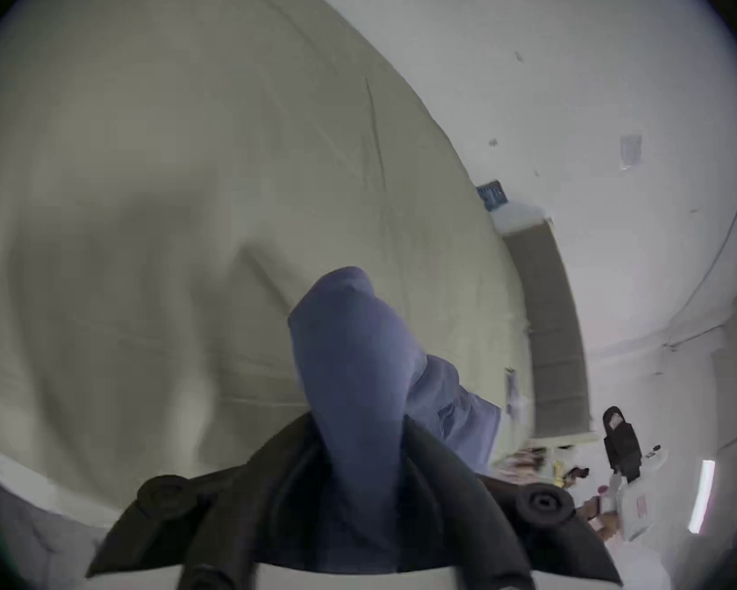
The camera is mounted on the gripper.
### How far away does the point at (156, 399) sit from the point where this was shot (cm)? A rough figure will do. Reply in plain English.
The camera is 9 centimeters from the point at (156, 399).

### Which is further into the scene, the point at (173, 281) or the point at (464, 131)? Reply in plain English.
The point at (464, 131) is the more distant one.

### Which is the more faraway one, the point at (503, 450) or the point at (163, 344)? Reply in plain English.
Looks like the point at (503, 450).

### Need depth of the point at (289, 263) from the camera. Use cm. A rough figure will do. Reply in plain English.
About 18 centimeters from the camera.

